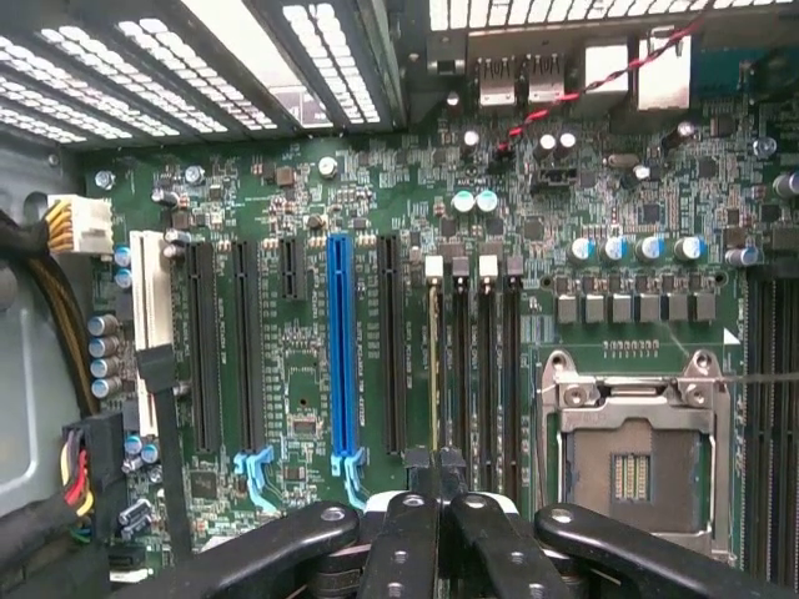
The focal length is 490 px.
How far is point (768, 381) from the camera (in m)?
0.191
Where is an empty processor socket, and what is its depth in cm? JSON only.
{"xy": [637, 463], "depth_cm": 19.7}
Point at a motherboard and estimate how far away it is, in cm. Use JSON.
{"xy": [301, 399], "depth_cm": 21.3}
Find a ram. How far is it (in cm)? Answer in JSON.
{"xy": [433, 376], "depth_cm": 20.4}
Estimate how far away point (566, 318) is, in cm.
19.3
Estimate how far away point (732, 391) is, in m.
0.194
